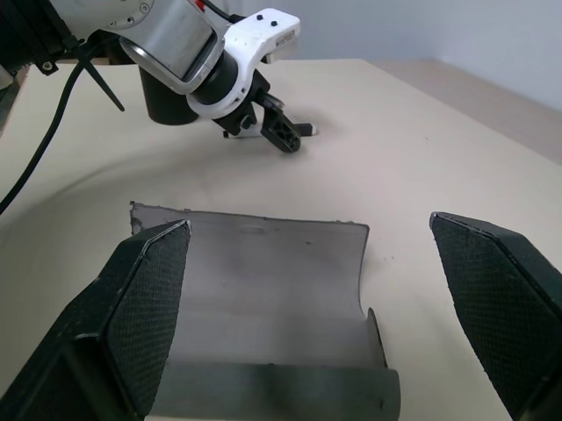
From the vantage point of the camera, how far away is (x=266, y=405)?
0.16 meters

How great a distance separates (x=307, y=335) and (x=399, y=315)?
59 mm

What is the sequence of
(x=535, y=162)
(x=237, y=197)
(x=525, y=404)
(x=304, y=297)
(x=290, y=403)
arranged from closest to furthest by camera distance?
1. (x=525, y=404)
2. (x=290, y=403)
3. (x=304, y=297)
4. (x=237, y=197)
5. (x=535, y=162)

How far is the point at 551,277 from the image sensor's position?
2.49 inches

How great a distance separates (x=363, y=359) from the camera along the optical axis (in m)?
0.18

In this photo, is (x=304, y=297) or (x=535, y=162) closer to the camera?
(x=304, y=297)

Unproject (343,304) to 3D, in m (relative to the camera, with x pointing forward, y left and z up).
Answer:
(0.215, -0.042, -0.059)

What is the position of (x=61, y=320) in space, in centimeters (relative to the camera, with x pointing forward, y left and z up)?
(5.7, 3.6, -1.9)

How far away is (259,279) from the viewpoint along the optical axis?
22.5 cm

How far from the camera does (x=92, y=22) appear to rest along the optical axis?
0.679 feet

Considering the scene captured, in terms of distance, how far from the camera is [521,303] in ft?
0.21

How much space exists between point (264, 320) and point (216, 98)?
185 mm

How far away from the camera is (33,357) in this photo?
53mm

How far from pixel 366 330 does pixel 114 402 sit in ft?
0.54

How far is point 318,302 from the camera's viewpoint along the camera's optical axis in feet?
0.71

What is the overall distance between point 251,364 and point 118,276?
0.13 meters

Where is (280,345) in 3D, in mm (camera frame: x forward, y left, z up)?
(190, -2, -74)

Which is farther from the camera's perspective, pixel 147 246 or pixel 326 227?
pixel 326 227

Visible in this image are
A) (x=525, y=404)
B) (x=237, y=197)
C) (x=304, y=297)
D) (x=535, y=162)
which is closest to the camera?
(x=525, y=404)

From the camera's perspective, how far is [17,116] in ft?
1.27

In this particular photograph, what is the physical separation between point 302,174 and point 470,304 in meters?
0.26

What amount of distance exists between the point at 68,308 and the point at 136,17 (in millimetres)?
218

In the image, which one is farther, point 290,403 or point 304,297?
point 304,297
